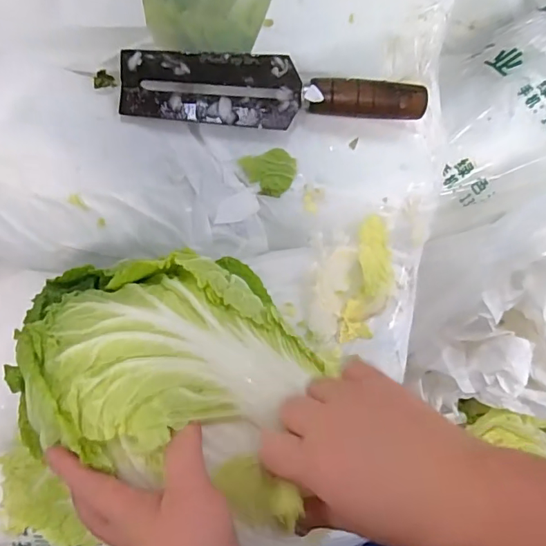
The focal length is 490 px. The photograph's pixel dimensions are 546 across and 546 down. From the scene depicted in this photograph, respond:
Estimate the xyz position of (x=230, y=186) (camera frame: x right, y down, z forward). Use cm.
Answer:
(-3.7, -7.4, 42.0)

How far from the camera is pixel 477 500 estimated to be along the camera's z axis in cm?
23.5

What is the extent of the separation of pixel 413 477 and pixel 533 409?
17.08 inches

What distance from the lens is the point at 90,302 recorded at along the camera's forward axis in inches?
13.01

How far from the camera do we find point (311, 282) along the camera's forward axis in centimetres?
43.9

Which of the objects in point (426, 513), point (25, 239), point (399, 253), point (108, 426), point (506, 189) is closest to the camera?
point (426, 513)

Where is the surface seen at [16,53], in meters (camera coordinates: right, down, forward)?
(-0.199, -0.170, 0.379)

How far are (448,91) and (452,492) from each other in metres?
0.499

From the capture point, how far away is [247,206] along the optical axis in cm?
42.7

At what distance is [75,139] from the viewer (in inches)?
15.53

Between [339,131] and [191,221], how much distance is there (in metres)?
0.151

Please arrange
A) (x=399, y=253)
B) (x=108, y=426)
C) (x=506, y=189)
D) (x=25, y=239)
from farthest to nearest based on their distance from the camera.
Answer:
(x=506, y=189)
(x=399, y=253)
(x=25, y=239)
(x=108, y=426)

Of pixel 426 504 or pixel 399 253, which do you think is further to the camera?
pixel 399 253

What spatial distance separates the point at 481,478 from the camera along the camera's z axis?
0.237 meters

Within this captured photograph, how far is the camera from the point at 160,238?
42.5cm

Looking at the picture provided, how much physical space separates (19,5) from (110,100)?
0.311ft

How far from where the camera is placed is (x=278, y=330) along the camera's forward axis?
359 mm

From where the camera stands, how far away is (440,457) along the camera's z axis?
0.246 metres

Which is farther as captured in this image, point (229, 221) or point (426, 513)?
point (229, 221)

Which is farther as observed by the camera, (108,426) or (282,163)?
(282,163)

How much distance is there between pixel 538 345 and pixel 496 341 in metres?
0.050

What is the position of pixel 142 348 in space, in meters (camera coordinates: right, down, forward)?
(-0.081, 0.047, 0.302)

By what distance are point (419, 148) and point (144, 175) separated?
24.6 cm
